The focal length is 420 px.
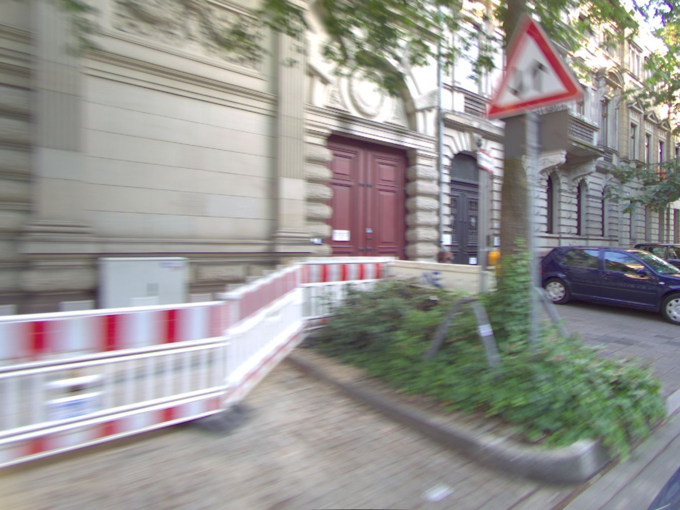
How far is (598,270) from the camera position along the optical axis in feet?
30.2

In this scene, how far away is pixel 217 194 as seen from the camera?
7.83 m

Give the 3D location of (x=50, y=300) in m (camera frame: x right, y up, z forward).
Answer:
(-4.07, -0.61, 6.18)

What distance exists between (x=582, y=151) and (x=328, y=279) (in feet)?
44.7

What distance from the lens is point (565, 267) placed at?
985cm

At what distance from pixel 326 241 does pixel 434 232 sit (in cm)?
326

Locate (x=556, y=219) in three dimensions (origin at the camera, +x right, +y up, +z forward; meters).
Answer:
(8.50, 1.33, 16.10)

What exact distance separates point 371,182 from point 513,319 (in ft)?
15.2

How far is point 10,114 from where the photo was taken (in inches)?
239

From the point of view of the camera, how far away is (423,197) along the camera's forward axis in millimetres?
11002

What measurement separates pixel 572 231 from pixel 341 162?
11458mm

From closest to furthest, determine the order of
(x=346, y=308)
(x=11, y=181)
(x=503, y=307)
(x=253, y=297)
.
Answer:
1. (x=253, y=297)
2. (x=346, y=308)
3. (x=11, y=181)
4. (x=503, y=307)

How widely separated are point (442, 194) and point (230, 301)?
29.3 ft

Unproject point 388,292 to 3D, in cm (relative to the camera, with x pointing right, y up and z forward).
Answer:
(70, -51, 601)

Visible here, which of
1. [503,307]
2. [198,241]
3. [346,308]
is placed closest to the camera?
[346,308]

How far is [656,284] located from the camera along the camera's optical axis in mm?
8266

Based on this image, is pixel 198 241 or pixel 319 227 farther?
pixel 319 227

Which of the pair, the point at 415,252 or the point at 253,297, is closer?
the point at 253,297

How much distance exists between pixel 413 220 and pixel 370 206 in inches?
52.0

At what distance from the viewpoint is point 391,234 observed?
1095 centimetres

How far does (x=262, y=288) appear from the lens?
4.23 meters

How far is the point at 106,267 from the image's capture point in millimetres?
6315

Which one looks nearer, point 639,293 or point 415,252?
point 639,293
